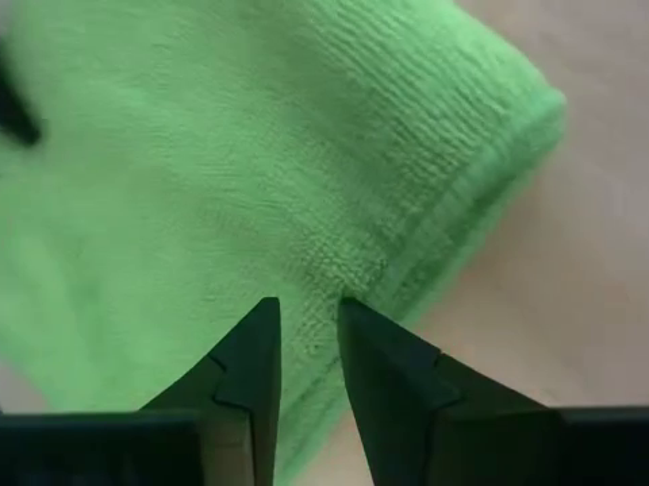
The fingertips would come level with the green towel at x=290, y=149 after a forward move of 0.023 metres.
